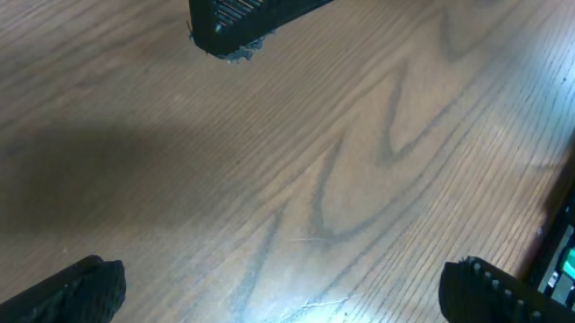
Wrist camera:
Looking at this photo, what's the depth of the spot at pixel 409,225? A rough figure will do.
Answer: Approx. 34 centimeters
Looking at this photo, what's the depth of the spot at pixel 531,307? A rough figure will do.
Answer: Approx. 7 centimeters
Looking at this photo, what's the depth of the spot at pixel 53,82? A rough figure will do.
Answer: Approx. 30 centimeters
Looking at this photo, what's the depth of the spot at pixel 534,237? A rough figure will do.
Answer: Approx. 36 centimeters
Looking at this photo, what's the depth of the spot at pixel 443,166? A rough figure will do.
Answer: Approx. 36 centimeters
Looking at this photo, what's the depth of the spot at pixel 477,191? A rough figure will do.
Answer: Approx. 36 centimeters
